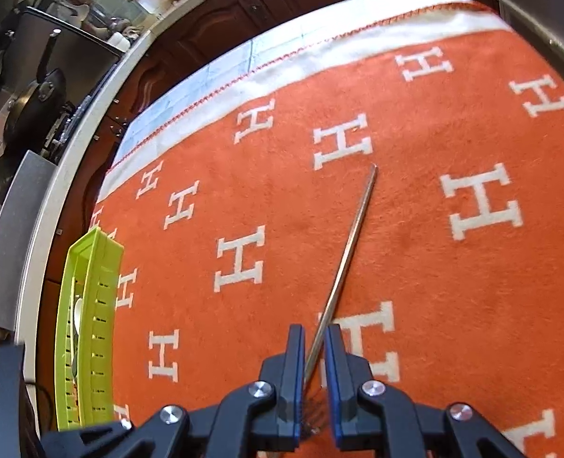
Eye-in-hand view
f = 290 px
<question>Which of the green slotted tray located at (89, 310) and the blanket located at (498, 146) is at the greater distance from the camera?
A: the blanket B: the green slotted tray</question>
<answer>B</answer>
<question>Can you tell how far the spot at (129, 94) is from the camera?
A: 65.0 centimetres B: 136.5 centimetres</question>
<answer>A</answer>
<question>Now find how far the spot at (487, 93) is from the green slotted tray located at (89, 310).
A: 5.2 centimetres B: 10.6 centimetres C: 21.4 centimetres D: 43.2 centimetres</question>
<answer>D</answer>
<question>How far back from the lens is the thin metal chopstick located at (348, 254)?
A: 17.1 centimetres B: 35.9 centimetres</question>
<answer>A</answer>
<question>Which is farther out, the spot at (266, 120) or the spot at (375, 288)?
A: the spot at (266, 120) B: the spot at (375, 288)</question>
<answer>A</answer>
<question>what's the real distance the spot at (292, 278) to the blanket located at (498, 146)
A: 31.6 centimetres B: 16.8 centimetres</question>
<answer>B</answer>
